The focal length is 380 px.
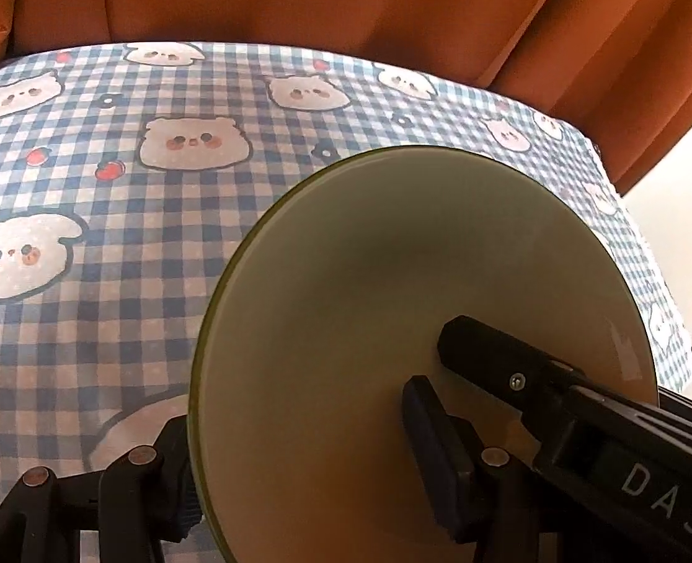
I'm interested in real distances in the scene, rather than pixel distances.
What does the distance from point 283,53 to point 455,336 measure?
0.453 meters

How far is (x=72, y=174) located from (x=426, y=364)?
0.968 ft

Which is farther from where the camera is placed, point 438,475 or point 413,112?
point 413,112

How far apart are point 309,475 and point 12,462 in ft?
0.622

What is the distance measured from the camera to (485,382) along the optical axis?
10.2cm

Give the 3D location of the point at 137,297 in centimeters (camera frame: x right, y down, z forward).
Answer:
(-13.2, 1.0, 21.7)

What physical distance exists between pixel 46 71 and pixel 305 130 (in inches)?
12.67

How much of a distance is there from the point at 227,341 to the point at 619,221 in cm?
74.0

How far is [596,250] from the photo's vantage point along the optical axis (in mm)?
99

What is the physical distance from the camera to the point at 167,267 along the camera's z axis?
23.5cm

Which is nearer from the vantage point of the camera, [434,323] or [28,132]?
[434,323]

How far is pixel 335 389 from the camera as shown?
0.358 feet

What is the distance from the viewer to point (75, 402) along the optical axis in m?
0.170

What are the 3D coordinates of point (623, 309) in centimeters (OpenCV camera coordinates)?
(8.7, 0.9, 9.6)

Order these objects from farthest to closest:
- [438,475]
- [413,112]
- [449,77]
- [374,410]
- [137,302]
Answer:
[449,77], [413,112], [137,302], [374,410], [438,475]

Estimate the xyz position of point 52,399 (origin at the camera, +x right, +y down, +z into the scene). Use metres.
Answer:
(-0.168, 0.069, 0.165)

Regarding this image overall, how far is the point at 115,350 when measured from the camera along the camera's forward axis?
0.642 feet

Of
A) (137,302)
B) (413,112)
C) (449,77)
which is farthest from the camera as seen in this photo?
(449,77)

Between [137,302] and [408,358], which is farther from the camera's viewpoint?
[137,302]

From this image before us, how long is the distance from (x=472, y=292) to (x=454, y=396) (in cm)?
3.5

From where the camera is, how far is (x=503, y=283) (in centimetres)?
11.8

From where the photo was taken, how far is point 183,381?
20.4cm

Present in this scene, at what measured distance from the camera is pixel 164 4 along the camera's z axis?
1.073ft
